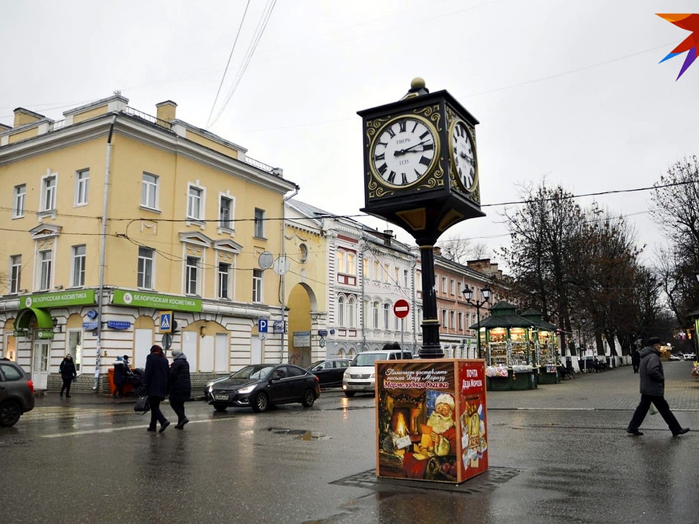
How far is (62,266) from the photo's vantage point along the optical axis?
28.0 metres

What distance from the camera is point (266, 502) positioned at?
21.2 feet

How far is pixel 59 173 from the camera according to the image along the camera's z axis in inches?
1148

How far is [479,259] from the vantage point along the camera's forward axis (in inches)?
2864

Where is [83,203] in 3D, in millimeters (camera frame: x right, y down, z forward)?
(-11684, -2572, 27906)

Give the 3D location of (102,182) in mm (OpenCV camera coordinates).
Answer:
(-10622, -3416, 27281)

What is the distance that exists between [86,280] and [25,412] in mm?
11577

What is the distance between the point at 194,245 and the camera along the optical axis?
3089 cm

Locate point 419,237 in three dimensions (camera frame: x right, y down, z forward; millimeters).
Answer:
(895, -311, 8164)

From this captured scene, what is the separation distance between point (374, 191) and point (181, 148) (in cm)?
2448

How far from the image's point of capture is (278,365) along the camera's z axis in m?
19.8

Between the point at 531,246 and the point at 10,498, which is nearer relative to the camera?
the point at 10,498

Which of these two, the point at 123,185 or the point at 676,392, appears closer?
the point at 676,392

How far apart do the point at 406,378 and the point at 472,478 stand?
1386 millimetres

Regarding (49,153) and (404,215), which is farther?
(49,153)

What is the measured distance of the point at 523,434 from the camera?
12.0 metres

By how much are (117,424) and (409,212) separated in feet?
32.2

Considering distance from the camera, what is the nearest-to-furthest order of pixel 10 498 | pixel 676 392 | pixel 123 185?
pixel 10 498
pixel 676 392
pixel 123 185

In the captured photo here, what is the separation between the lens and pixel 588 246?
135 feet

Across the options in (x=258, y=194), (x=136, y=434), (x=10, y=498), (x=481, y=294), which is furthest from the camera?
(x=481, y=294)

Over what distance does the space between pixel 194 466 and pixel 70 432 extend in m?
5.28

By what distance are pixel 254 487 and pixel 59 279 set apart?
24.0m

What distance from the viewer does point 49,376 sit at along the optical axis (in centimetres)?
2741
